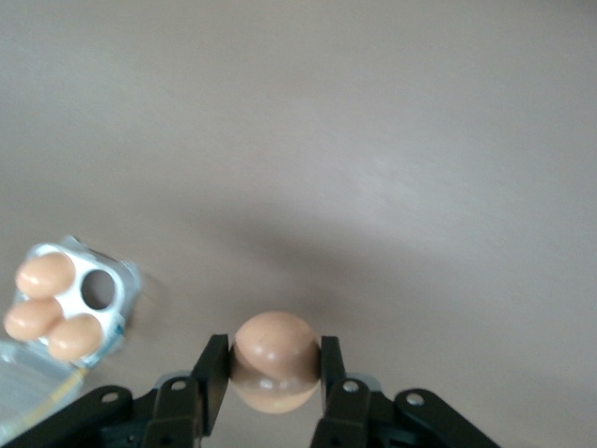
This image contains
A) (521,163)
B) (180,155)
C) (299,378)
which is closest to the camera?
(299,378)

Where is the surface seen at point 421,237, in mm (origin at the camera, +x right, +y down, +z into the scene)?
(111, 12, 327)

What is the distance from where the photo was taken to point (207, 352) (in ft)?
0.47

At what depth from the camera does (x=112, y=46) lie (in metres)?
0.36

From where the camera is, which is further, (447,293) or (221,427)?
(221,427)

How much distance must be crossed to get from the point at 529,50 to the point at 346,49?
0.516 ft

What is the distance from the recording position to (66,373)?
35.9 centimetres

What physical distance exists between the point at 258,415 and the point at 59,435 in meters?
0.29

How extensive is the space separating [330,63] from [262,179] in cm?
12.4

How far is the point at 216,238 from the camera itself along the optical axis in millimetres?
355

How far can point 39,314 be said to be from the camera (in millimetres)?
330

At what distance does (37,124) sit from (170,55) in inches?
6.36

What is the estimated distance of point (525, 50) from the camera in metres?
0.31

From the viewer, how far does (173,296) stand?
0.36 meters

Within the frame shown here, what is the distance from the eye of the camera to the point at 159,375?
1.207 ft

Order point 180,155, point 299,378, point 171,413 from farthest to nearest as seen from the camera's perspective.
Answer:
point 180,155, point 299,378, point 171,413

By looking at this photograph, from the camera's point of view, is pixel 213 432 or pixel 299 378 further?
pixel 213 432

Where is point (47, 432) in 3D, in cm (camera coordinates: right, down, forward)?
(-6.6, 5.5, 9.5)

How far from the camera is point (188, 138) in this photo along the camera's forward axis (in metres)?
0.35

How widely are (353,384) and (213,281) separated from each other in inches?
10.25

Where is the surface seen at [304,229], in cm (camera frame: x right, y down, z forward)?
(0.5, 0.5, 34.3)

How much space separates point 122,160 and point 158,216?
0.07m

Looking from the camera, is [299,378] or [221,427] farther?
[221,427]
